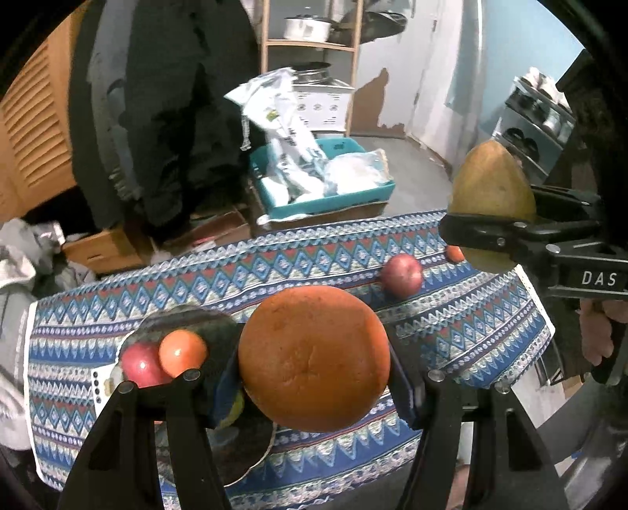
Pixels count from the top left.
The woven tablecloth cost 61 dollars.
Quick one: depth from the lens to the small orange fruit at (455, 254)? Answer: About 429 mm
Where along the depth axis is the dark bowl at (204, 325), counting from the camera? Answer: About 287 mm
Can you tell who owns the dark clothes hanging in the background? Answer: No, I can't tell who owns them from what I see.
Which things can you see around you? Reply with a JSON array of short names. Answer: ["orange fruit", "round red items", "dark bowl", "patterned tablecloth", "black grippers", "yellowish oval fruit", "teal bin", "plastic bags", "shelves", "shoes", "hanging dark clothes"]
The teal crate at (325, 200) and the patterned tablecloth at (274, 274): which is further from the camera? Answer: The teal crate
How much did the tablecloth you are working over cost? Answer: 61 dollars
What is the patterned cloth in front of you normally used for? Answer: Covering a table
